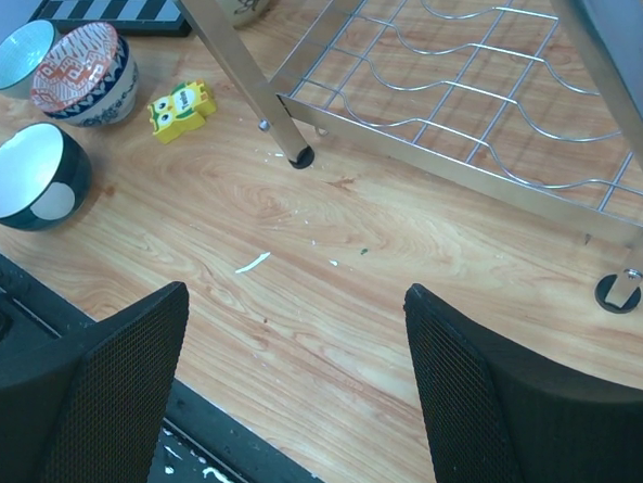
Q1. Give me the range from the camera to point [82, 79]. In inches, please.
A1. About 18.9 inches from the camera.

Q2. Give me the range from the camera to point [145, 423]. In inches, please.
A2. About 4.4 inches from the camera.

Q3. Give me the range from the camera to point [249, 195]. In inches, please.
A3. About 16.6 inches from the camera.

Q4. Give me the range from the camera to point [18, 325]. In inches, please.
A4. About 17.9 inches from the camera.

